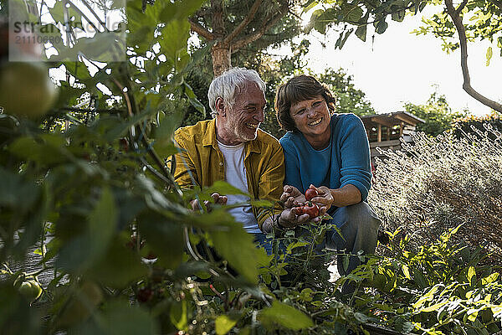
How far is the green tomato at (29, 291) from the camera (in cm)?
48.1
